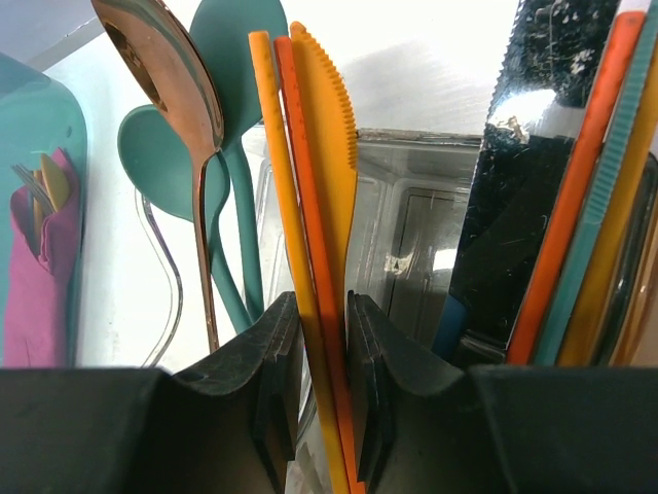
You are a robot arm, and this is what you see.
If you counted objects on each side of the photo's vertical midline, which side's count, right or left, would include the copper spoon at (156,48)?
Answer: Left
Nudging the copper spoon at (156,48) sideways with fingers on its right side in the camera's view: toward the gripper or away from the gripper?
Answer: Away from the gripper
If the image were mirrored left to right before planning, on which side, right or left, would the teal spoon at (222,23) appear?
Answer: Right
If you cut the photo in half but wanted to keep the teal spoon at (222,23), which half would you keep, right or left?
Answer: Left
